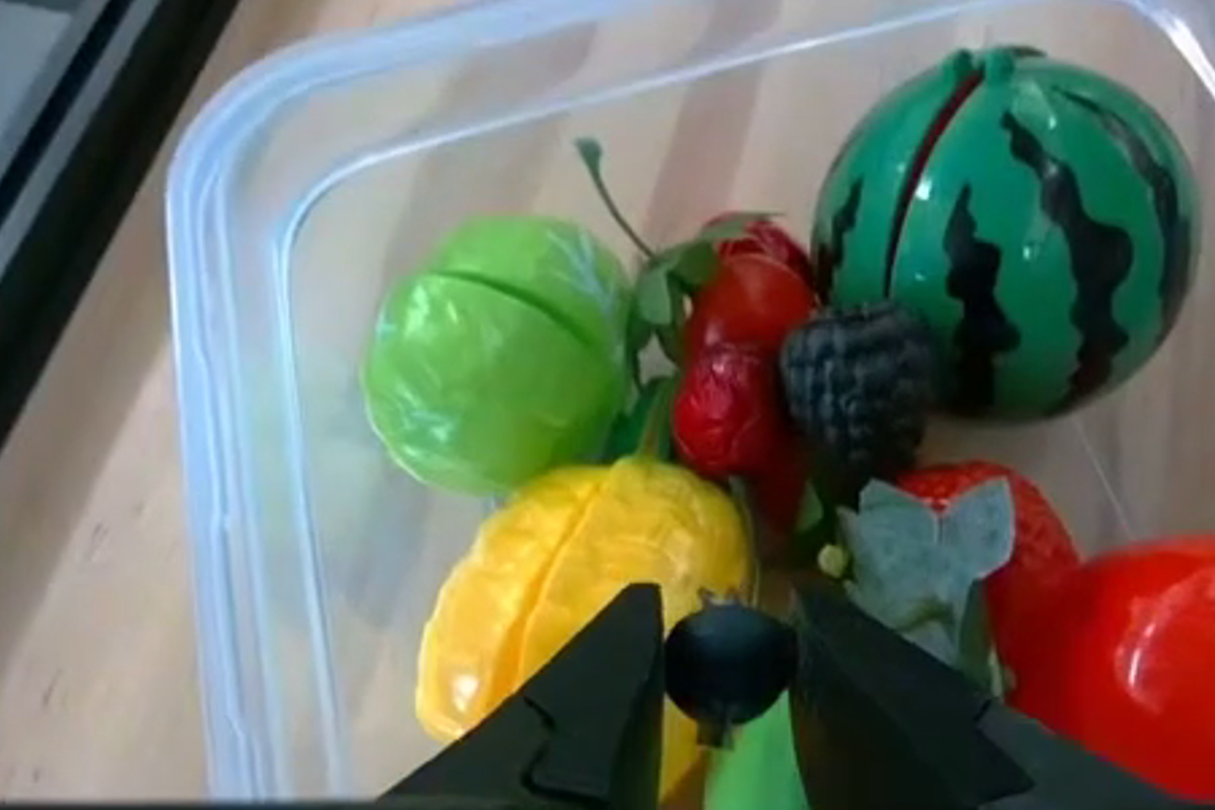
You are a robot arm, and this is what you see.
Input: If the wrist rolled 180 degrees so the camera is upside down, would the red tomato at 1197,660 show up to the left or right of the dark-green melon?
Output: Left.
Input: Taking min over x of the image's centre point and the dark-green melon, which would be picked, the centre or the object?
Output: The centre.
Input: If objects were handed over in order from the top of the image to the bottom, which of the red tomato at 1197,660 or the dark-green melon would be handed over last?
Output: The red tomato.
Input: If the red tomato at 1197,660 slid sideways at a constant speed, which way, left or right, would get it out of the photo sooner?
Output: Right.
